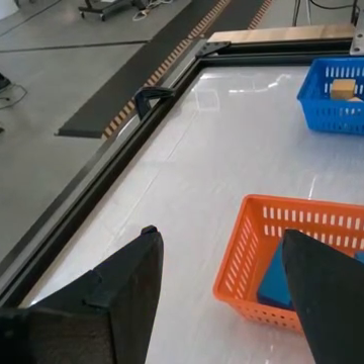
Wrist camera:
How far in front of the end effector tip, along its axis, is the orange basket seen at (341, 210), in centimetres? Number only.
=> 17.7
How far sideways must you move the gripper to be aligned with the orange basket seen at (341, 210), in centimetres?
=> right 12.4
